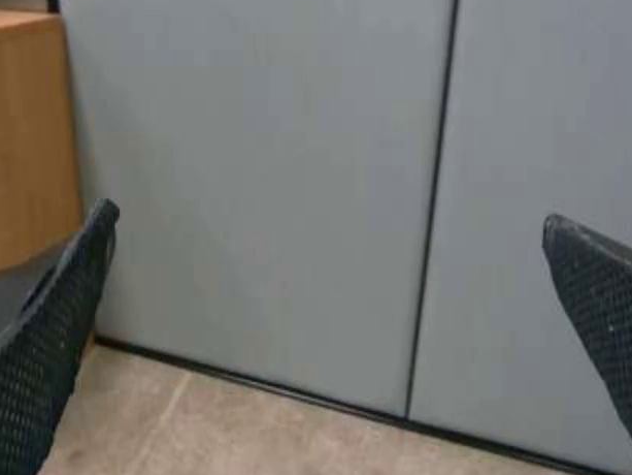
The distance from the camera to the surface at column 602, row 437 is 715 millimetres.
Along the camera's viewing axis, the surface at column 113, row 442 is 730 millimetres out.
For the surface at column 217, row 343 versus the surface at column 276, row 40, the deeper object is the surface at column 217, row 343.
